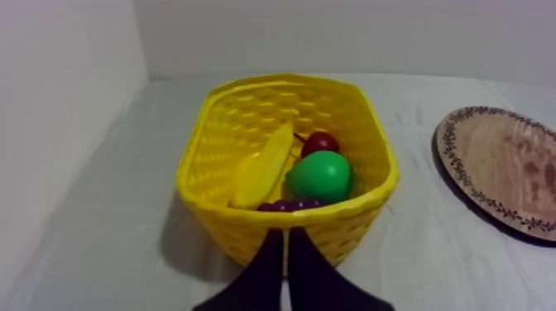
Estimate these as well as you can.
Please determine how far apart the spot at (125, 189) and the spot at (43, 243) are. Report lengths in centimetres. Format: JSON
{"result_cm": 15.0}
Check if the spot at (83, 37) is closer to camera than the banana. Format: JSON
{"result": false}
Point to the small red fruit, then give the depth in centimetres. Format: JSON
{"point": [320, 142], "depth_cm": 39.5}
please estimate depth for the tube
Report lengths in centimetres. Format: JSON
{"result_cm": null}
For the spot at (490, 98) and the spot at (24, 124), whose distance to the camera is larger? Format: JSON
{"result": "spot at (490, 98)"}
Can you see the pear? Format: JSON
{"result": true}
